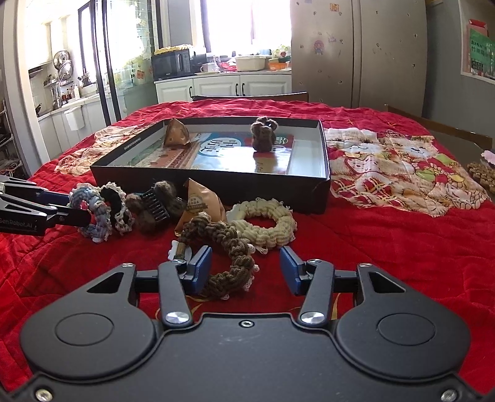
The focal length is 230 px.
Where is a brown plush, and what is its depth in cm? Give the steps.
Location: (263, 127)
Endpoints: (252, 134), (274, 134)
Apparent size = 274 - 252 = 22 px
Real size ≈ 3.3 cm
Depth = focal length · real size / apparent size = 230 · 3.3 / 22 = 34.5 cm
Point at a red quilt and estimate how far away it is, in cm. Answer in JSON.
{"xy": [421, 254], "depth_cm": 16.5}
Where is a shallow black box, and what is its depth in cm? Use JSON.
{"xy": [303, 189], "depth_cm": 21.8}
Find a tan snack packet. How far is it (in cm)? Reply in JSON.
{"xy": [176, 134], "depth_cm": 38.0}
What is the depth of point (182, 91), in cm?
196.4
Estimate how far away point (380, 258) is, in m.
0.171
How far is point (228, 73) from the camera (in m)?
1.766
